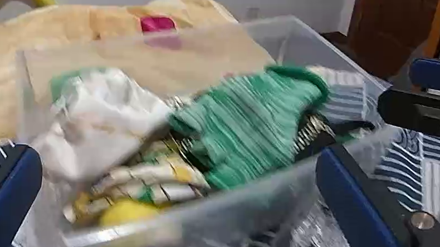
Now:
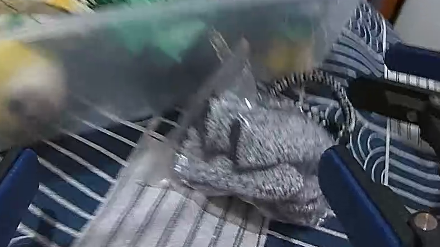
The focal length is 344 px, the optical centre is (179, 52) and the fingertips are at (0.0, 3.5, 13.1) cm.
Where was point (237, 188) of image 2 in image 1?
out of view
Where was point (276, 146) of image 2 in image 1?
out of view
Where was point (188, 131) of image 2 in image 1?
out of view
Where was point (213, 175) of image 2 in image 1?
out of view
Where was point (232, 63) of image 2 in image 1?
[306, 202]
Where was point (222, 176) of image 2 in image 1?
out of view
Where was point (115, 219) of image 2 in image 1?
out of view
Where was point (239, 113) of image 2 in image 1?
[312, 238]
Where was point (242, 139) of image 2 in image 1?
out of view
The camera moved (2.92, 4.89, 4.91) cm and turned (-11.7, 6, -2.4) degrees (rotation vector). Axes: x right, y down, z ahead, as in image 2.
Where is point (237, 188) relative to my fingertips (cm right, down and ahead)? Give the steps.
Match in image 1: out of view, so can't triangulate
Estimated depth ≈ 13.9 cm
Right of the camera ≈ 2.5 cm
Down from the camera ≈ 5.9 cm
From the fingertips = (right, down, depth) − fingertips = (2.5, 5.9, 13.9) − (0.0, 3.5, 13.1) = (2.5, 2.4, 0.8) cm
Would the fingertips close on that exact spot? no
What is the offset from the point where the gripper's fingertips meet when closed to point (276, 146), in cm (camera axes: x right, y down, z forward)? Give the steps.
Match in image 1: out of view, so can't triangulate
Estimated depth ≈ 14.1 cm
Right of the camera ≈ 4.2 cm
Down from the camera ≈ 4.0 cm
From the fingertips = (right, down, depth) − fingertips = (4.2, 4.0, 14.1) − (0.0, 3.5, 13.1) = (4.2, 0.5, 1.0) cm
Would the fingertips close on that exact spot? maybe
